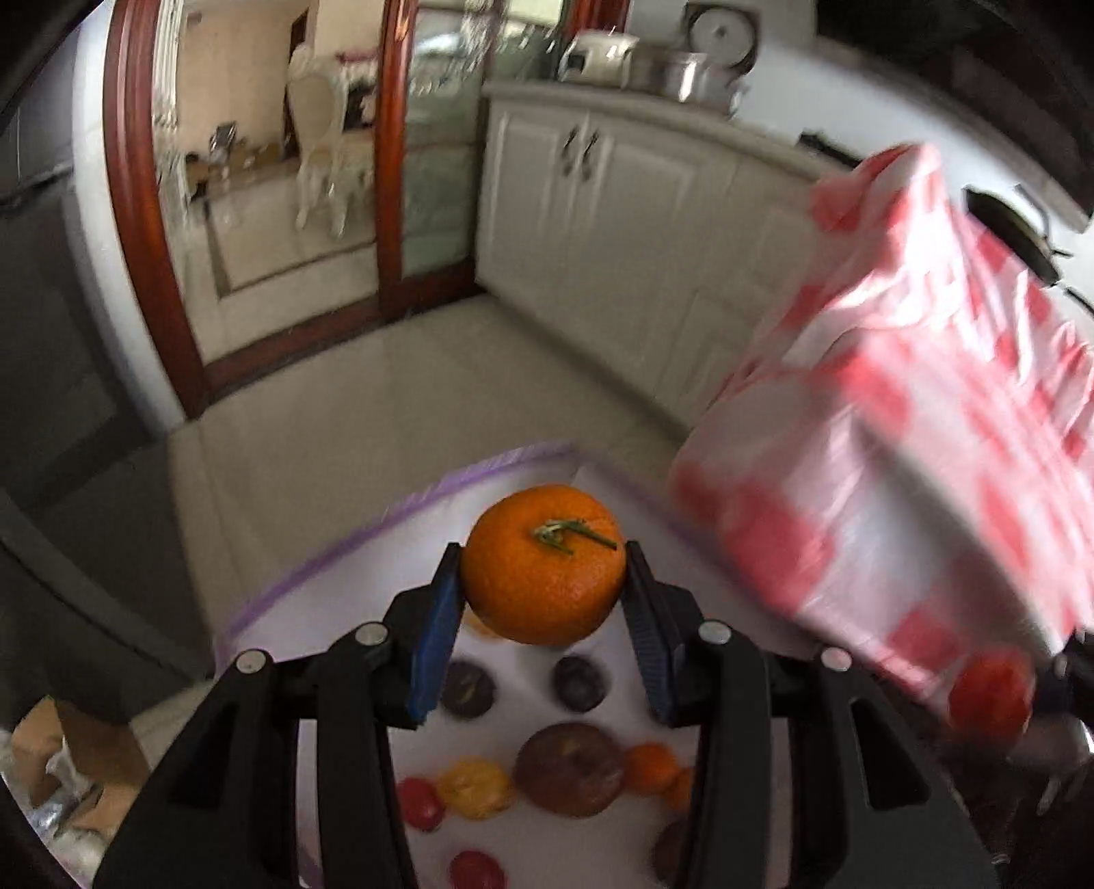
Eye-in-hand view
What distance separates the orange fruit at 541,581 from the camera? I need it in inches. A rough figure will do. 4 inches
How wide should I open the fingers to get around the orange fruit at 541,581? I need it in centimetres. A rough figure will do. 4 centimetres
